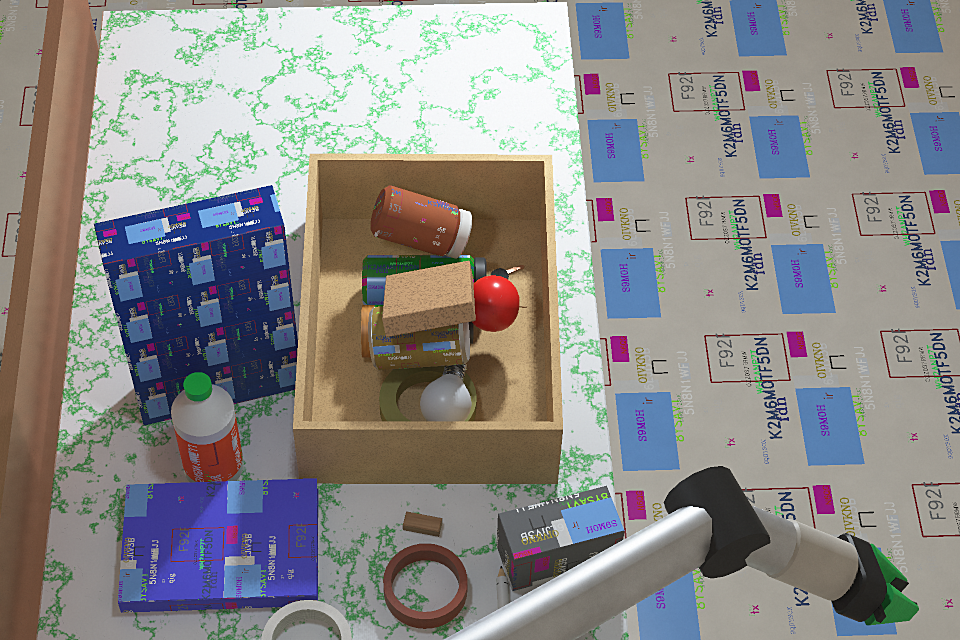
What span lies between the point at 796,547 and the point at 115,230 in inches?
30.97

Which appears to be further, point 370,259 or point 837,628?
point 837,628

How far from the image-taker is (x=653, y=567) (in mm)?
1575

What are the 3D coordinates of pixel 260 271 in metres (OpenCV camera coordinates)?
(-0.239, -0.053, 1.993)

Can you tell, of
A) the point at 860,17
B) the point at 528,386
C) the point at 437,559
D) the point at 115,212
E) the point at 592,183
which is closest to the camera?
the point at 437,559

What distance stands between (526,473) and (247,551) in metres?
0.33

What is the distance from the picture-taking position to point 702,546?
1609 millimetres

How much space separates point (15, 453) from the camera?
2018mm

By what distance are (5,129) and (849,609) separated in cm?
234.3

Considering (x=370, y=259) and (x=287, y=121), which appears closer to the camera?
(x=370, y=259)

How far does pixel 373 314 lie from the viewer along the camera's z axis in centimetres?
211.0

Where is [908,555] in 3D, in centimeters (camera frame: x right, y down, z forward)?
(71.3, 39.2, 304.0)

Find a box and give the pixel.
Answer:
(203,298)

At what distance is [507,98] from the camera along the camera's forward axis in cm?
247.5

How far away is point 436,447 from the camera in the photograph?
206.0cm

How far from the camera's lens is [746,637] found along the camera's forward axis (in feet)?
9.68

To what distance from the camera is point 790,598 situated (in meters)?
2.99

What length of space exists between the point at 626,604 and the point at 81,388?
88.8 cm
